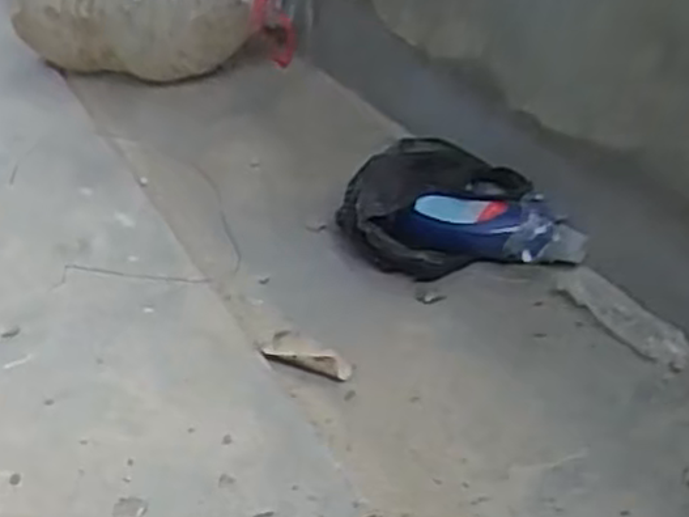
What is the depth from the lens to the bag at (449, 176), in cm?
103.6
